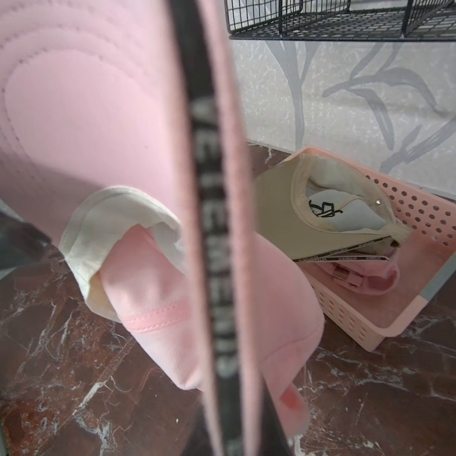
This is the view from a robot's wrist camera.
Question: To get my fingers lined up with the pink basket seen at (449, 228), which way and how far do I move sideways in metres? Format: JSON Use signs: + is right.
Answer: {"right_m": 0.299}

Question: 0.4 metres forward along the gripper axis — would that still leave it short of the pink basket? Format: JSON
Answer: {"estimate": false}

